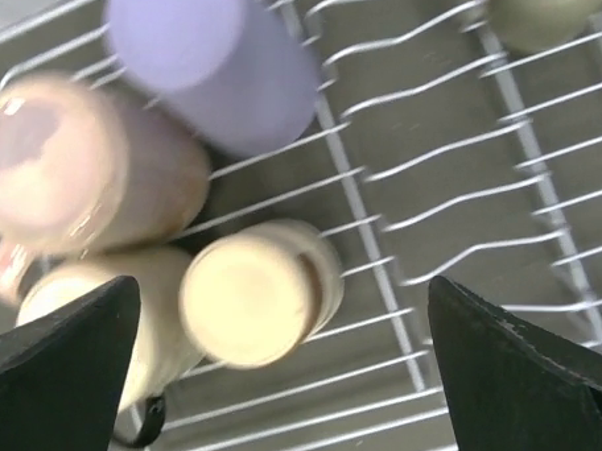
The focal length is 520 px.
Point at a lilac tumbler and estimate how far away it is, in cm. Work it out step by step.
Location: (192, 34)
Edge pixels: (162, 97), (263, 8)
Span in pixels = √((263 - 162)² + (97 - 8)²) = 135 px
Real span ≈ 5.8 cm
Distance from the camera = focal length · real span / span in pixels = 520 · 5.8 / 135 = 22.3 cm
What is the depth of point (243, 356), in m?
0.25
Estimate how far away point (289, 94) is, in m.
0.28
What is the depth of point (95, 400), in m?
0.12
